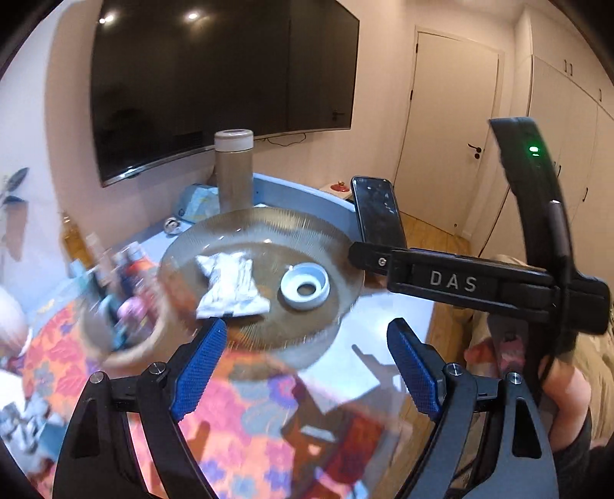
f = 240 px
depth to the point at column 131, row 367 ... 0.12 meters
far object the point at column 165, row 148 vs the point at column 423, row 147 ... the point at column 423, row 147
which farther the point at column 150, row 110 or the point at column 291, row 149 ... the point at column 291, row 149
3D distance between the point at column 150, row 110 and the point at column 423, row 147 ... 2.34 meters
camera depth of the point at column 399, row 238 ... 0.35 meters
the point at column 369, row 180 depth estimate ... 0.38 meters
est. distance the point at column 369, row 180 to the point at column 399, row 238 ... 0.11 meters
